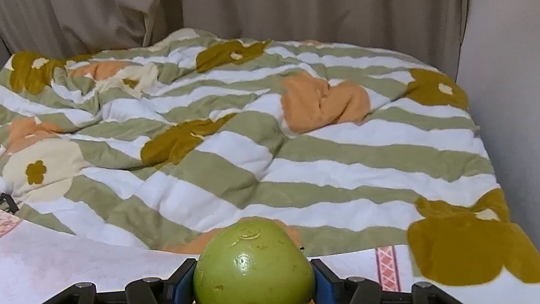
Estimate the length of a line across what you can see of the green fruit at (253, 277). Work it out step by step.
Actual size: about 4.8 cm
Opposite edges: (195, 301), (305, 256)
Size in the image = sqrt((305 - 195)^2 + (301 - 256)^2) = 119 px
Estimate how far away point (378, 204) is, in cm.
46.6
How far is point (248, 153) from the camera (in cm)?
58.4
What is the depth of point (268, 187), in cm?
57.4
